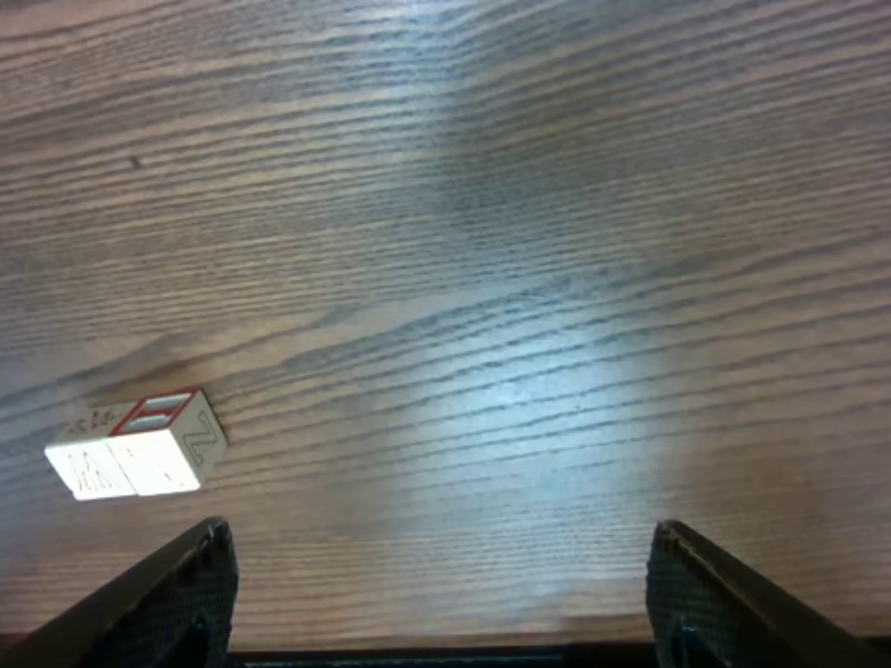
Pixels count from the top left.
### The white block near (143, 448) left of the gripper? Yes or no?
yes

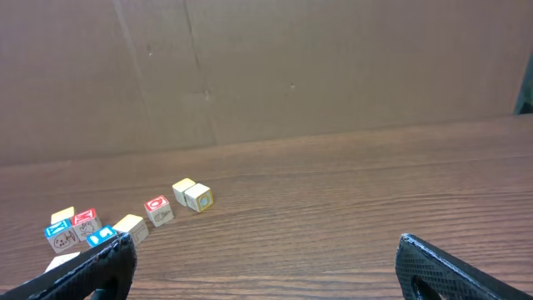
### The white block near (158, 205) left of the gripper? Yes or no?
yes

